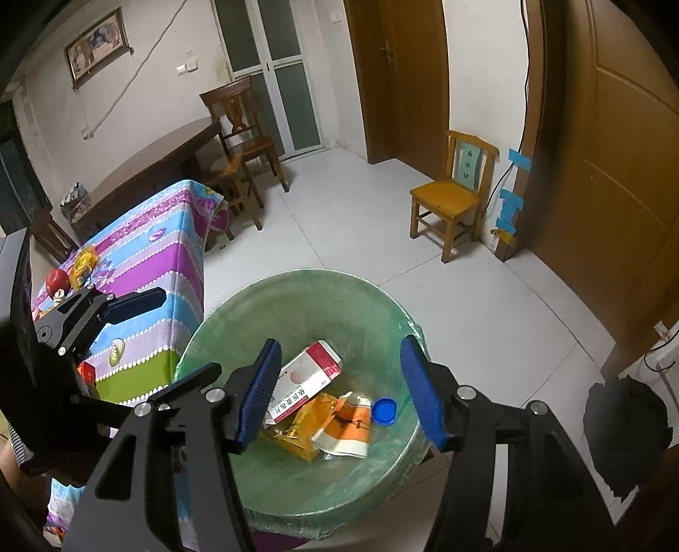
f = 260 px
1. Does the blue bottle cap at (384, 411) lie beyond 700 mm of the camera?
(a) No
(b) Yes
(a)
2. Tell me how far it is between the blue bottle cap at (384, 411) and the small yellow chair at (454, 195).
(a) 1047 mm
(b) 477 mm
(a)
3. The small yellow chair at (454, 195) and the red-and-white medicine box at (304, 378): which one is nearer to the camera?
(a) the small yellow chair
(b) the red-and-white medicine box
(b)
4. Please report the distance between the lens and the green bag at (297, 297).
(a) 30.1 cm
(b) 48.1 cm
(a)
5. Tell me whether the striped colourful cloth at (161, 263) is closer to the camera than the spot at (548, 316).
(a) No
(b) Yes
(b)
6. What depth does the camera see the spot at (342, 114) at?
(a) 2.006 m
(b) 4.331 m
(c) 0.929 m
(a)
